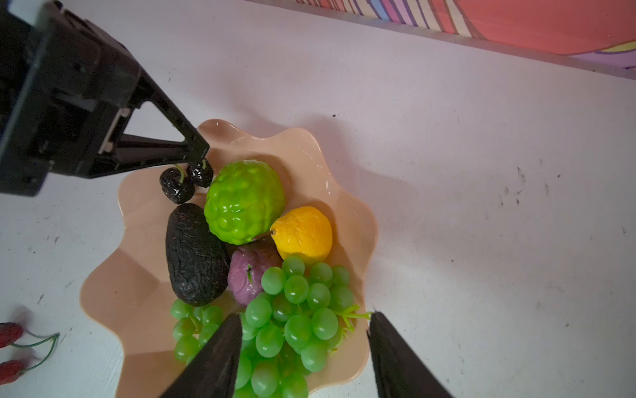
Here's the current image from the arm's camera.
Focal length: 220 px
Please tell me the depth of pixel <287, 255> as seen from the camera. 186 millimetres.
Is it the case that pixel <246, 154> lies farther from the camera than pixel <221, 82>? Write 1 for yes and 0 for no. 0
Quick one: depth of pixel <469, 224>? 238 millimetres.
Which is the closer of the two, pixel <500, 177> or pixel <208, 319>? Pixel <208, 319>.
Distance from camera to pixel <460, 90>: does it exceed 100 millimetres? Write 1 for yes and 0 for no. 1
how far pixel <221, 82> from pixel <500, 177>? 369 millimetres.
